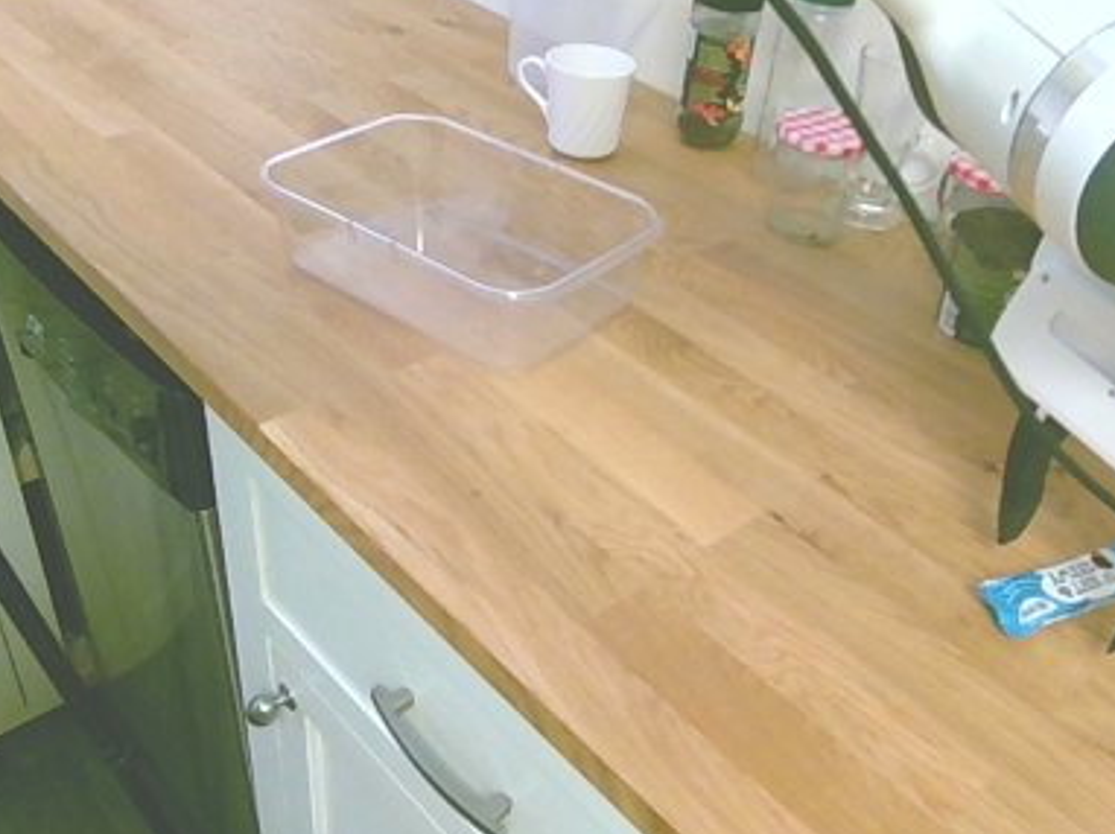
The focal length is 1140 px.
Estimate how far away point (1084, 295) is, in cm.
55.0
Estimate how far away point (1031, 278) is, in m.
0.576
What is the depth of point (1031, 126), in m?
0.419
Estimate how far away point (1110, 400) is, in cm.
55.1
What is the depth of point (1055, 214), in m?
0.416
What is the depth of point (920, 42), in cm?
46.6
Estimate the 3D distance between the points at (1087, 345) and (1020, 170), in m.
0.162
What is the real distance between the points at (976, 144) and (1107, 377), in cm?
15.8
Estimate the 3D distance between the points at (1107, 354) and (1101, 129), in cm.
18.8
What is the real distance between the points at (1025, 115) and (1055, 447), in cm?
23.1
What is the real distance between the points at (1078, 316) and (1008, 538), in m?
0.144
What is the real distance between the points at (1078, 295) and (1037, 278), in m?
0.026
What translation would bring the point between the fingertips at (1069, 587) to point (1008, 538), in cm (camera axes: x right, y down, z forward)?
-2.7, -2.5, 1.8
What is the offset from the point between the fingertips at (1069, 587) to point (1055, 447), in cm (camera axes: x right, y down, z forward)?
-1.9, -7.7, -2.7
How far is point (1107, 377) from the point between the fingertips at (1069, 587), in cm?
13.5
